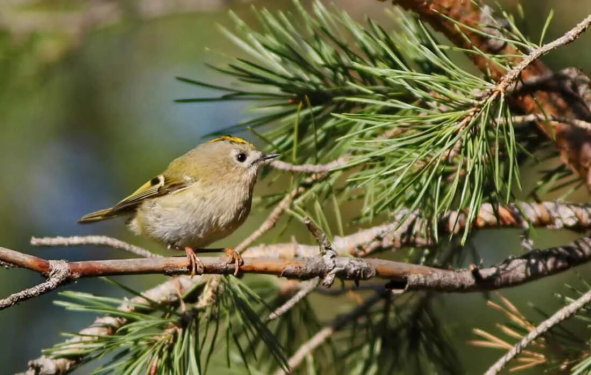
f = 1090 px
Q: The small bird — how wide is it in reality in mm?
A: About 52 mm.
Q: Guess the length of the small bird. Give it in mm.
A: I'd guess 86 mm.
